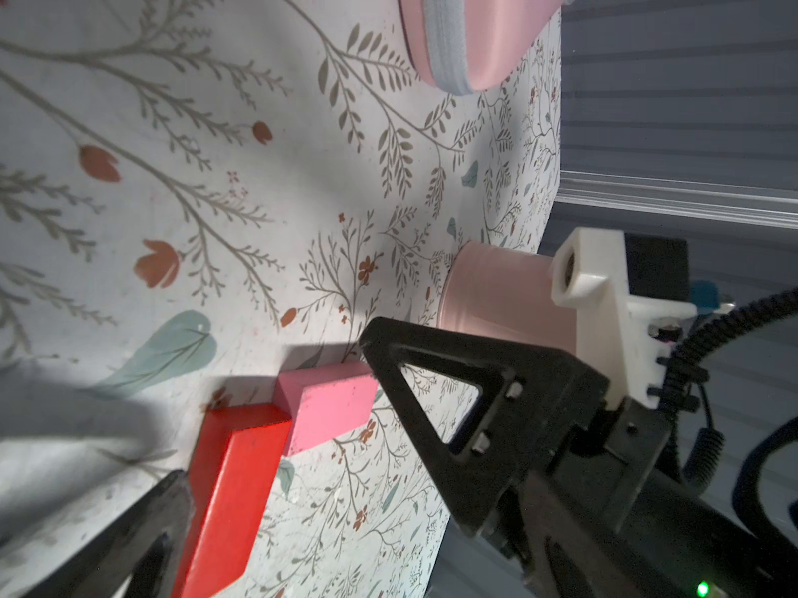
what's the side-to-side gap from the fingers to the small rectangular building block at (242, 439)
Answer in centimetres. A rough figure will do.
4 centimetres left
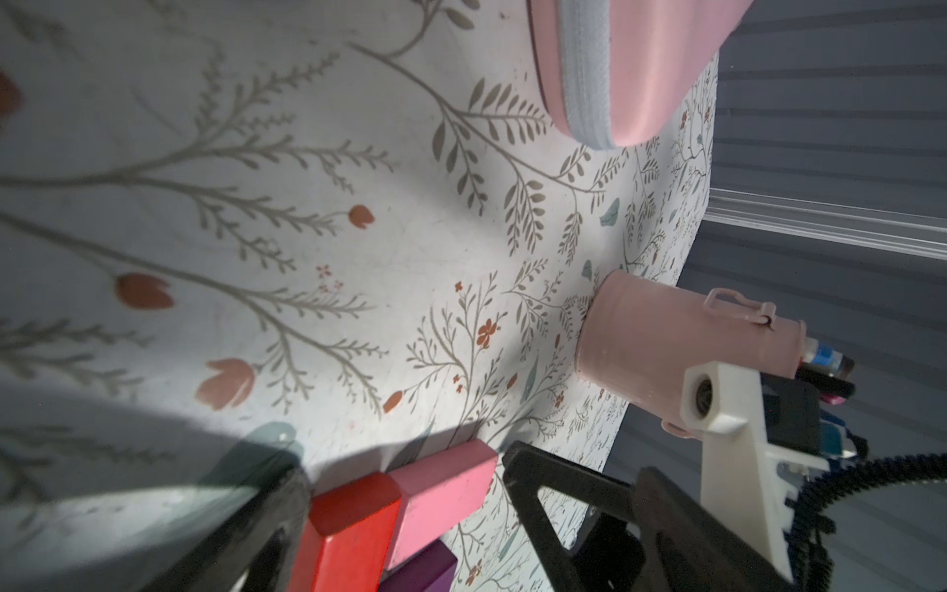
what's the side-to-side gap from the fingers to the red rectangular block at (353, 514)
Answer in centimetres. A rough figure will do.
4 centimetres left
